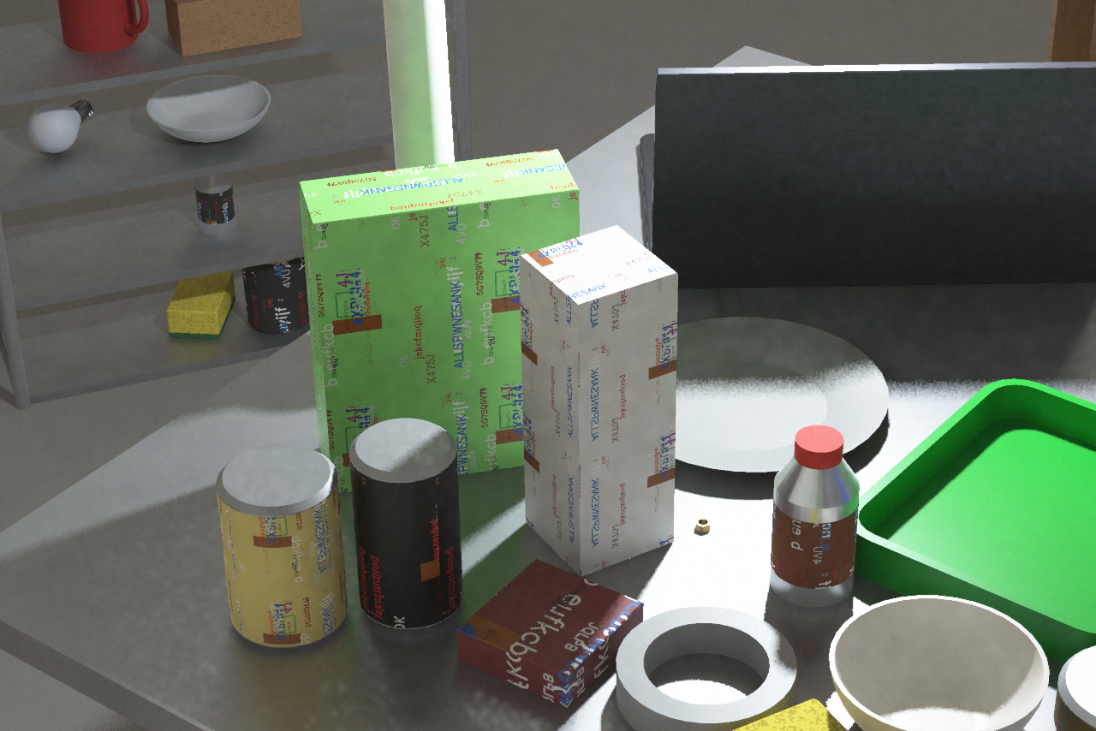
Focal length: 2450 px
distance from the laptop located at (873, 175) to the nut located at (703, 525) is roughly 0.33m
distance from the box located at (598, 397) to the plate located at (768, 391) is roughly 0.27m
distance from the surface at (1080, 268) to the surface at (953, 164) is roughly 0.16m
